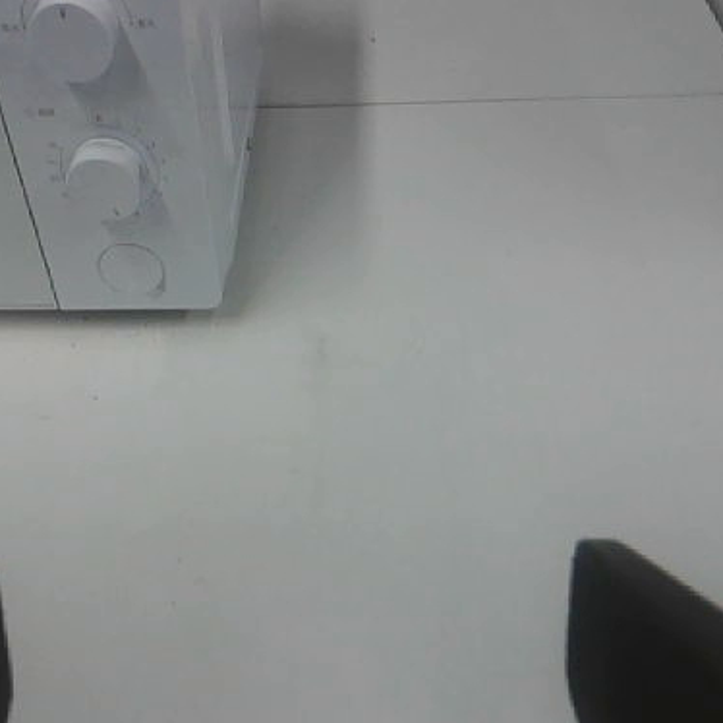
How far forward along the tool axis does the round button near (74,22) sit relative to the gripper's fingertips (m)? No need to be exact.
Approximately 0.32 m.

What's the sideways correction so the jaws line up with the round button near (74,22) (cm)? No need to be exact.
7 cm left.

